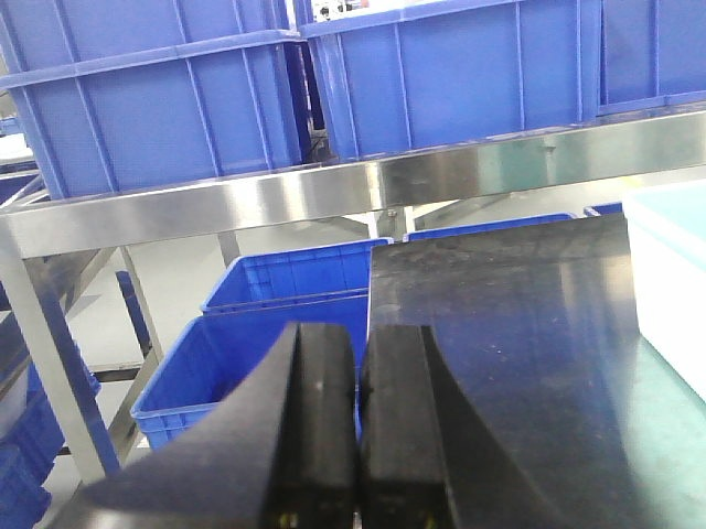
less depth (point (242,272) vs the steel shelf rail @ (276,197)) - The steel shelf rail @ (276,197).
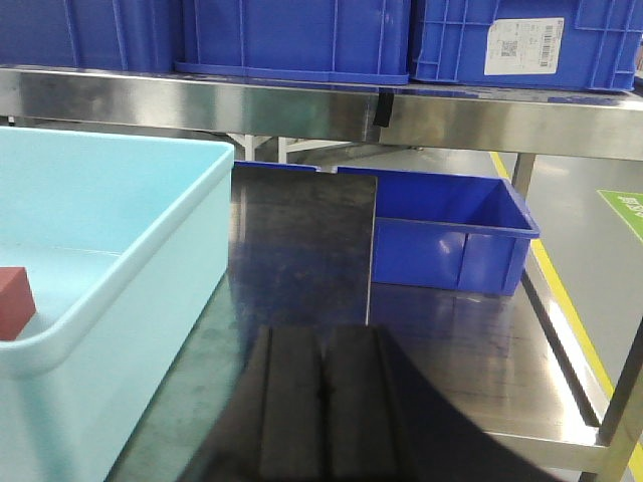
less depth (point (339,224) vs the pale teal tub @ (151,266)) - The pale teal tub @ (151,266).
